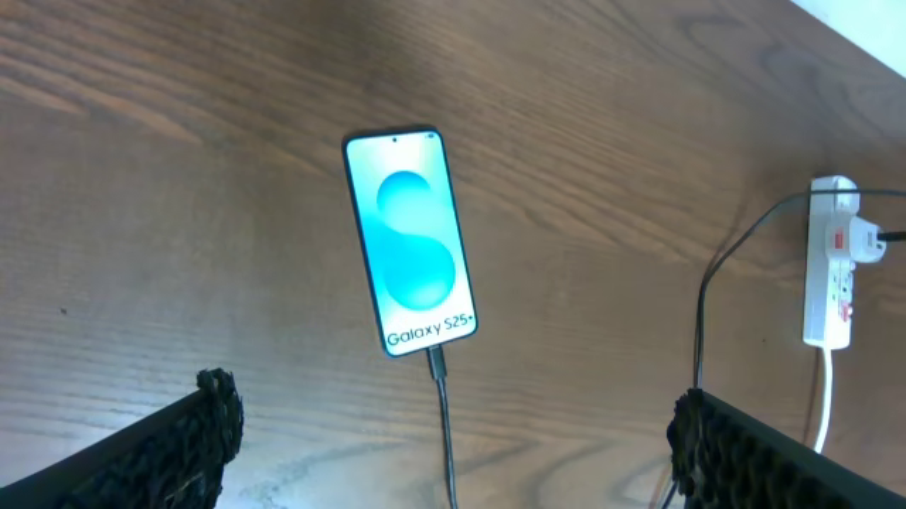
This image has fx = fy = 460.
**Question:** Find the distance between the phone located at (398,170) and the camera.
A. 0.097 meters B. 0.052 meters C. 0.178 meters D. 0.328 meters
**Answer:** D.

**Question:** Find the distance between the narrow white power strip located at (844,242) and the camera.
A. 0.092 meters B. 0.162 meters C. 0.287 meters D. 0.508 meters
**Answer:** D.

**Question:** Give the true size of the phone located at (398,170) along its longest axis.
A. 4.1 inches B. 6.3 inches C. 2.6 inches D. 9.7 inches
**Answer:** B.

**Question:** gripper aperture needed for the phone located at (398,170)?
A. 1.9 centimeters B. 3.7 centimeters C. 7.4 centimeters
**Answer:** C.

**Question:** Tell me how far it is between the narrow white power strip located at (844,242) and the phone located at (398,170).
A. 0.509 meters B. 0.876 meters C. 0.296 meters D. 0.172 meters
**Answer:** A.

